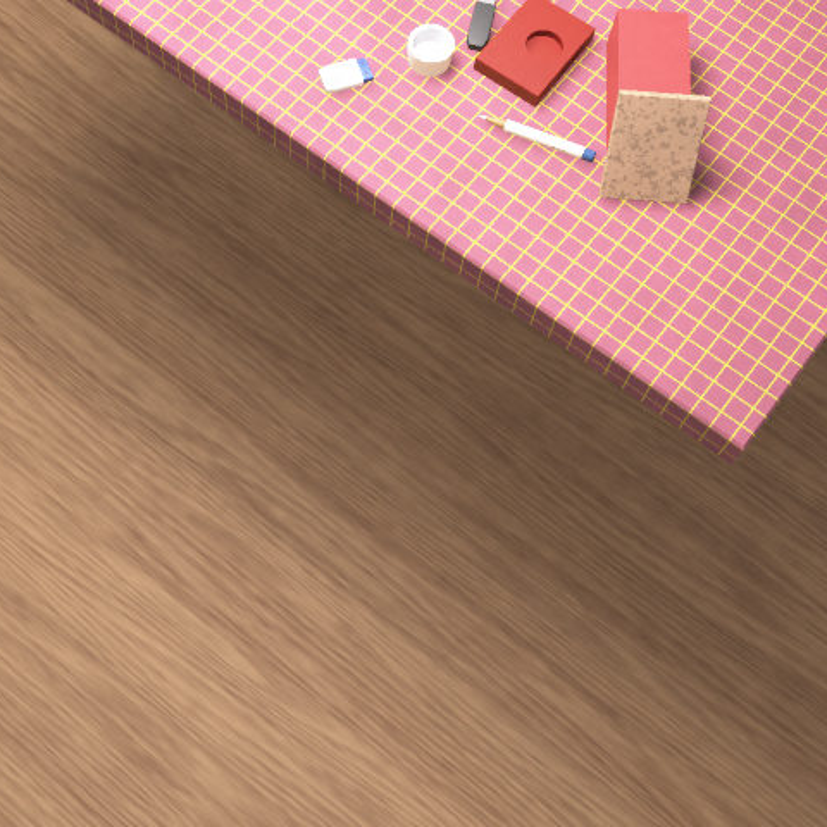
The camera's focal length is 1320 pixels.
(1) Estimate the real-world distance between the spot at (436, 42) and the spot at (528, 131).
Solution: Around 10 cm
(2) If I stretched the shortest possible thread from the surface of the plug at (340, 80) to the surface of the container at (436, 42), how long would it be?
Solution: Around 3 cm
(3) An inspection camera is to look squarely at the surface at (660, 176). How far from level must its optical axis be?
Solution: Around 31°
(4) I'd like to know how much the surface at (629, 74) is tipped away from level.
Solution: Around 0°
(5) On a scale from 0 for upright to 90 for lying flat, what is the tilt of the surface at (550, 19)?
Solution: Around 90°
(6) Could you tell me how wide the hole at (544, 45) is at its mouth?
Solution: Around 3 cm
